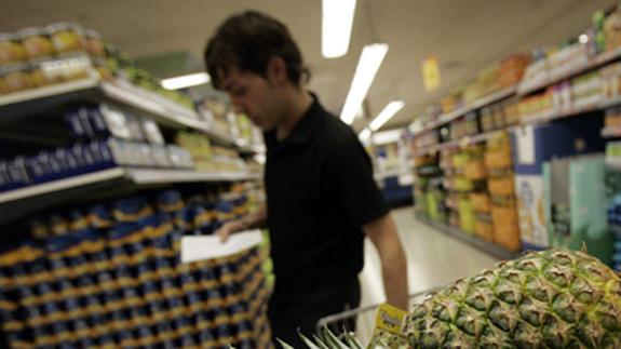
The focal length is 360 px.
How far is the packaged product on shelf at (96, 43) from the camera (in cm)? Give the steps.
Edge pixels: (94, 30), (97, 56)
Physical size ≈ 14.2 cm
Apparent size = √((97 - 94)² + (56 - 30)²) = 26 px
Depth = focal length × physical size / apparent size = 360 × 14.2 / 26 = 196.6 cm
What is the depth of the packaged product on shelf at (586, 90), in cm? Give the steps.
Edge pixels: (586, 73), (586, 105)
Physical size ≈ 27.3 cm
Apparent size = 105 - 73 = 32 px
Depth = focal length × physical size / apparent size = 360 × 27.3 / 32 = 307.1 cm
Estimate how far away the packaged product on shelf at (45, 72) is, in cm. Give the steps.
Edge pixels: (32, 77), (62, 77)
Physical size ≈ 14.3 cm
Apparent size = 62 - 32 = 30 px
Depth = focal length × physical size / apparent size = 360 × 14.3 / 30 = 171.6 cm
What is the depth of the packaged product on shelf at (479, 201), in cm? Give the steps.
Edge pixels: (470, 202), (489, 202)
Physical size ≈ 28.0 cm
Apparent size = 489 - 470 = 19 px
Depth = focal length × physical size / apparent size = 360 × 28.0 / 19 = 530.5 cm
